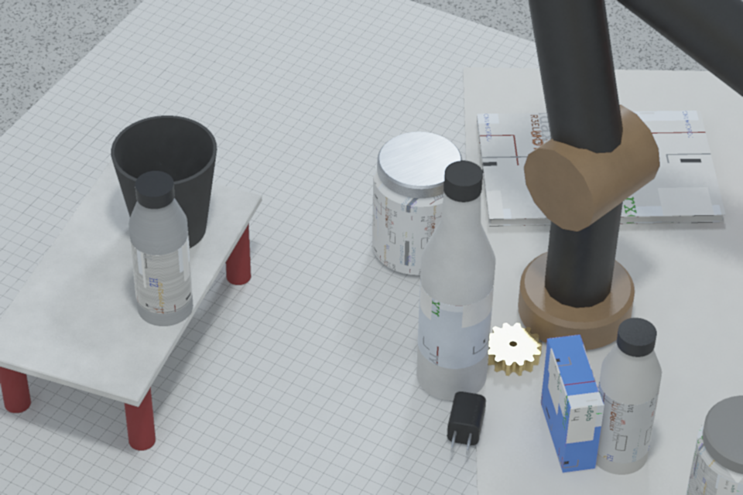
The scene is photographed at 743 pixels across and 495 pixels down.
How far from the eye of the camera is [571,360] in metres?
1.57

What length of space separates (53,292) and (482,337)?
35.7cm

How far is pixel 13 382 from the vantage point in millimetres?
1608

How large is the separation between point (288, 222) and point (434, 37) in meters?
0.31

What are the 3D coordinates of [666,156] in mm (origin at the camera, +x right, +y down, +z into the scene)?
(280, -86, 1858)

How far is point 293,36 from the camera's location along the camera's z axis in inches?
78.84

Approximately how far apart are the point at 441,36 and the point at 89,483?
65.9cm

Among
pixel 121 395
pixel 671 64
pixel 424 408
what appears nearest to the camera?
pixel 121 395

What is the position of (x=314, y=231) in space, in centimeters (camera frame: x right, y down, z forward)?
(-5.2, -1.5, 179.6)

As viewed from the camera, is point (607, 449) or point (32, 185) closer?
point (607, 449)

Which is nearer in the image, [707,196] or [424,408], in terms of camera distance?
[424,408]

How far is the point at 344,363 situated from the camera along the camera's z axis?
167.9cm

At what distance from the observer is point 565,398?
1550mm

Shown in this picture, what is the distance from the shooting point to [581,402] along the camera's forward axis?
1.54 m

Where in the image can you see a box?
(571, 404)

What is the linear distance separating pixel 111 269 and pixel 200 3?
486 mm

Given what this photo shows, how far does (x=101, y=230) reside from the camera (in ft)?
5.50

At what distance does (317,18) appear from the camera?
6.642 feet
